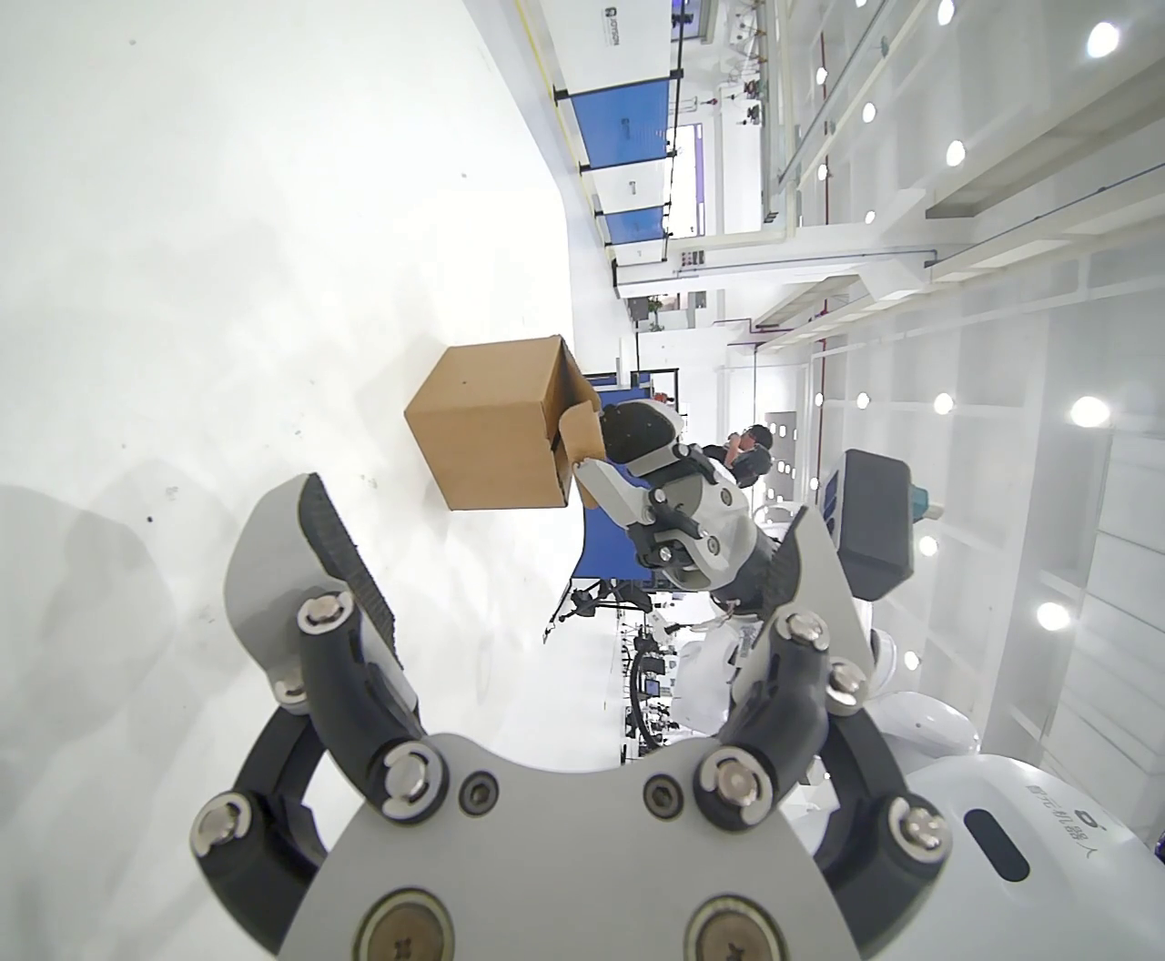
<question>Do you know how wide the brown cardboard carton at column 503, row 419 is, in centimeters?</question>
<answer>10.5 centimeters</answer>
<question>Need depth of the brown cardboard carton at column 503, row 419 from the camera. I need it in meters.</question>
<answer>0.234 meters</answer>
